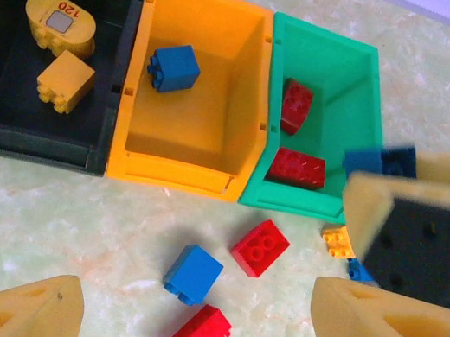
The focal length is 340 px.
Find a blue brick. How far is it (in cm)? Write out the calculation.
Location: (174, 70)
Edges: (148, 72), (198, 65)
Size in the image = sqrt((198 - 148)**2 + (72 - 65)**2) = 50 px
Actual size ~ 5.0 cm
Depth = focal length * actual size / size in the image = 340 * 5.0 / 50 = 34.0 cm
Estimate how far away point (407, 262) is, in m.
0.132
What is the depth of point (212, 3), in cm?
31.1
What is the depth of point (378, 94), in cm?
33.4
